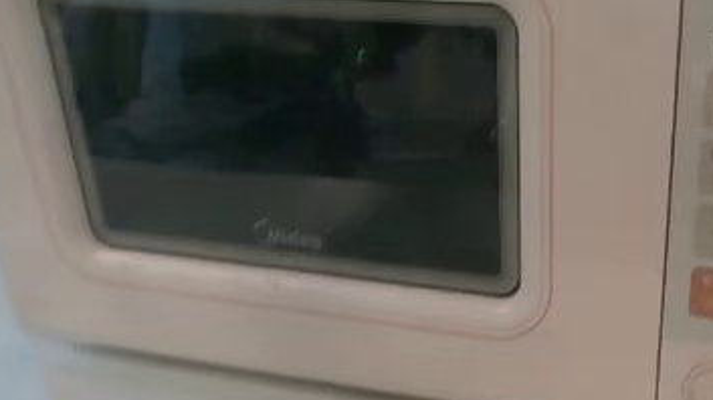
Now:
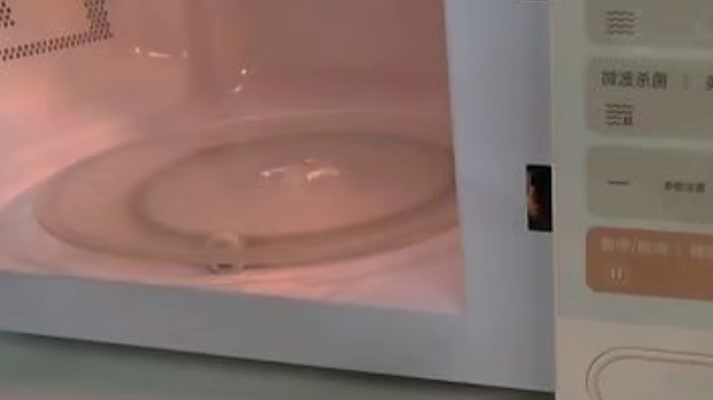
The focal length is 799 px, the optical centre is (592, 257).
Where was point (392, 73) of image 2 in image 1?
hidden
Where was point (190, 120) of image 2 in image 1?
hidden
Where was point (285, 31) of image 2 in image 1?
hidden
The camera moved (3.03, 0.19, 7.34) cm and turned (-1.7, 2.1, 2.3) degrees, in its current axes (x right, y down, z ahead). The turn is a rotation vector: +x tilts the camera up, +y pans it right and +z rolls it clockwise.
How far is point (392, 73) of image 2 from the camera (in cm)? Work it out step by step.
Match in image 1: hidden, so can't triangulate
Depth by eye ≈ 56.5 cm
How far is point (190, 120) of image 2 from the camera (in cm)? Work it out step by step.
Match in image 1: hidden, so can't triangulate
Depth by eye ≈ 53.3 cm
